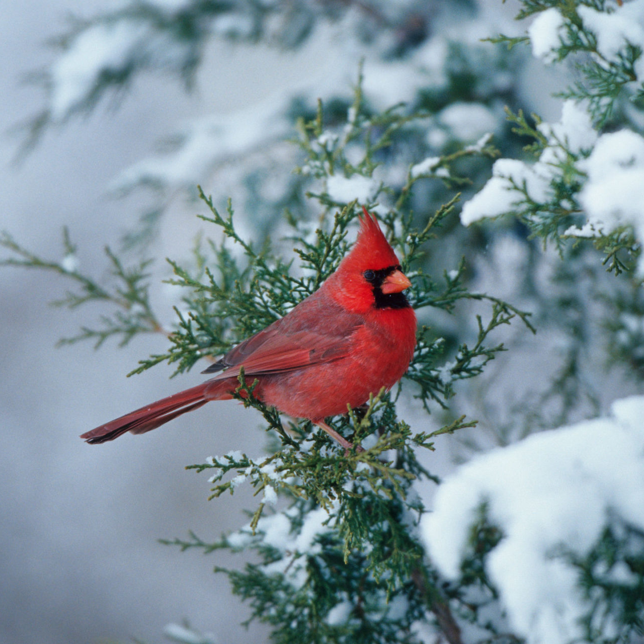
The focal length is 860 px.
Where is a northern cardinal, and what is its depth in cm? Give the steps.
Pixel: (313, 346)
Edge pixels: (89, 442), (405, 298)
Size in pixels = sqrt((405 - 89)**2 + (442 - 298)**2) = 347 px
True size ~ 21.0 cm
Depth = focal length * true size / size in pixels = 860 * 21.0 / 347 = 52.0 cm
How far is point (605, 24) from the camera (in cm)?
41.2
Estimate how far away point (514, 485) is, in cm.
33.2
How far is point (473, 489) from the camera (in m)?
0.339
